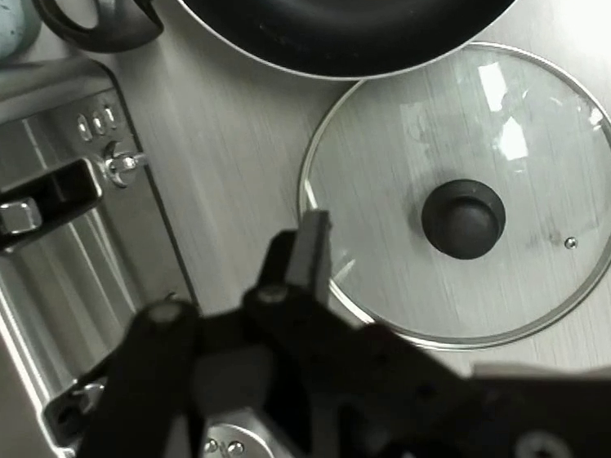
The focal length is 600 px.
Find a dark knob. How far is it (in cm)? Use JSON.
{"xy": [462, 211], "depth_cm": 42.1}
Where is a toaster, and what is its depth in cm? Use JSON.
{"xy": [15, 251], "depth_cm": 34.2}
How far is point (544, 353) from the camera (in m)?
0.501
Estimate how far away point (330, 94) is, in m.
0.457
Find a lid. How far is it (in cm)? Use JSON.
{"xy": [466, 171], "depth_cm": 46.4}
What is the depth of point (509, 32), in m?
0.433
